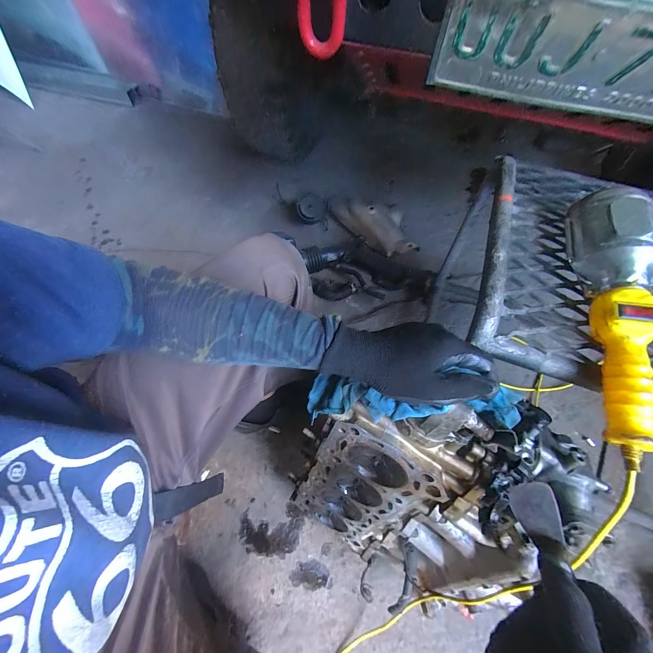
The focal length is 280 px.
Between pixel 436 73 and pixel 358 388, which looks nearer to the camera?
pixel 358 388

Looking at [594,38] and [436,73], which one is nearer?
[594,38]

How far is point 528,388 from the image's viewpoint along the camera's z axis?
2.574 feet

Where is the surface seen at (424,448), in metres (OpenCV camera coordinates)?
(0.110, 0.137, 0.318)

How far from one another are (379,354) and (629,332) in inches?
9.70

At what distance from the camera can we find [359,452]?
14.17 inches

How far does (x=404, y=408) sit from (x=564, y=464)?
0.332 m

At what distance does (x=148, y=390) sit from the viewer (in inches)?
14.23

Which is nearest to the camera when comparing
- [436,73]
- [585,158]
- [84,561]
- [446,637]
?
[84,561]

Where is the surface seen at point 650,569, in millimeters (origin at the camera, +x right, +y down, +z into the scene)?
(697, 522, 609)

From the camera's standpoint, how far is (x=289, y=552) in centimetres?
59.6

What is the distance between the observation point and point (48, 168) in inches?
58.95

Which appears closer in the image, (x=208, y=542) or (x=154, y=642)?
(x=154, y=642)

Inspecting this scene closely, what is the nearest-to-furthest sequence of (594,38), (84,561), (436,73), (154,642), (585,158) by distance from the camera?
(84,561) → (154,642) → (594,38) → (436,73) → (585,158)

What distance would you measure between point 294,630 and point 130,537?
0.480m

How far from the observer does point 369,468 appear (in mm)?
373

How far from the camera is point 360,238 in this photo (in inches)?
41.03

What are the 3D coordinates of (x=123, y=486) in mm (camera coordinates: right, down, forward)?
(-203, 160, 283)

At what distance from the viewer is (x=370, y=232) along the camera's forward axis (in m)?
1.037

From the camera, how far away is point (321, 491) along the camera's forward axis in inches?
19.00

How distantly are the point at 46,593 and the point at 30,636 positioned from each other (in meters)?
0.020

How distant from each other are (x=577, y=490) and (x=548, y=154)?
90.4cm

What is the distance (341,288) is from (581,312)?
2.199 feet
